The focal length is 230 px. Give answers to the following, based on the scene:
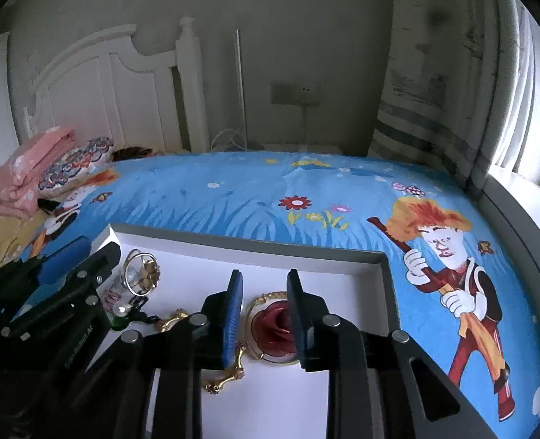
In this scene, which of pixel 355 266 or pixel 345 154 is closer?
pixel 355 266

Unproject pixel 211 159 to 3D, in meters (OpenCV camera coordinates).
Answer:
(-0.109, -0.112, 0.404)

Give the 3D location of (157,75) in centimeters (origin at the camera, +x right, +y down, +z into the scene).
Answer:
(-44.6, -58.2, 69.1)

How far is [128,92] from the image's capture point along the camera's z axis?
0.733 meters

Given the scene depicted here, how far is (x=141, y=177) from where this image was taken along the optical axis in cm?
36.0

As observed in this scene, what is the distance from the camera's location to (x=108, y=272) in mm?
117

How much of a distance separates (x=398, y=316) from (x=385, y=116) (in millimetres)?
582

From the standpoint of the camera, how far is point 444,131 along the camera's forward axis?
1.362 feet

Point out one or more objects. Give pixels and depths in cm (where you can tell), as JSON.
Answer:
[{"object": "gold bangle", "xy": [273, 295]}, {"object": "gold chain", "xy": [225, 380]}, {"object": "tray", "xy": [262, 247], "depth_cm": 19.4}, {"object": "red rose ornament", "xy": [277, 328], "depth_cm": 13.9}, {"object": "blue cartoon bedsheet", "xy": [225, 200], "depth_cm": 30.3}]

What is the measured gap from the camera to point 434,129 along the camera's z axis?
1.437 feet

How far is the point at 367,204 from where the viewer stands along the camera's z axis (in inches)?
11.32

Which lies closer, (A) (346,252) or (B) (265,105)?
(A) (346,252)

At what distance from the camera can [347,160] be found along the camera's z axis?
1.303 feet

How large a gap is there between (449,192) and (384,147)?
0.883 feet

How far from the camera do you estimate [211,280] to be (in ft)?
0.640

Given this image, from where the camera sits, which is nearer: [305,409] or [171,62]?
[305,409]

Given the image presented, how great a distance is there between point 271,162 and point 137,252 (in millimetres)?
270

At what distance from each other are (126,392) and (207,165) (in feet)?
1.260
